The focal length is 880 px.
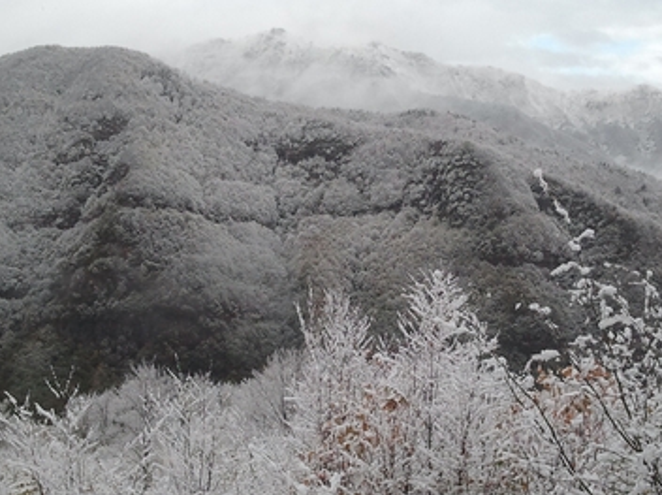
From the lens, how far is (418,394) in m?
14.3

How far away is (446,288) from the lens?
15632 mm

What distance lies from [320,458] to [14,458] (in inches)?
205

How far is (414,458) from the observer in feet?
44.4

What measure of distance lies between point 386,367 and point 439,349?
8.50 ft

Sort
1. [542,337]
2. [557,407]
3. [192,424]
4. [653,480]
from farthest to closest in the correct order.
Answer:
[542,337]
[192,424]
[557,407]
[653,480]

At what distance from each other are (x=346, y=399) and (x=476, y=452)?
224 centimetres

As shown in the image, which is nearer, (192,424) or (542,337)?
(192,424)

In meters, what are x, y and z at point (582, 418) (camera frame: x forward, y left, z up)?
(11.73, -3.32, -2.26)

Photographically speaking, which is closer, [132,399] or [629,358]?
[629,358]

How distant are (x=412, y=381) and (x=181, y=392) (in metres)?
4.19

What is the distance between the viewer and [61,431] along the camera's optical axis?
45.4 ft

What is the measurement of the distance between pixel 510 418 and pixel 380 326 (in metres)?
61.0

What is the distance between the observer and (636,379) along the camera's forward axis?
7655 millimetres

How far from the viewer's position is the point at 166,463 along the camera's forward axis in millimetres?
15646

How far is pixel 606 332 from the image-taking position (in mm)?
7237

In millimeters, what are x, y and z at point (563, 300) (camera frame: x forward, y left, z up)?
(70484, -18534, -4201)

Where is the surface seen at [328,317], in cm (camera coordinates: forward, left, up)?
(2466, 8, -194)

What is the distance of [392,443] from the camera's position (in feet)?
44.4

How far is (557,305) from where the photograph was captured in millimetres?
70060

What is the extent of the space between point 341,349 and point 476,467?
4320 millimetres

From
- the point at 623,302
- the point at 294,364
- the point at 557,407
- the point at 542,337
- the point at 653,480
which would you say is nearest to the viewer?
the point at 653,480

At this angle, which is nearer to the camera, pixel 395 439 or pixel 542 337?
pixel 395 439
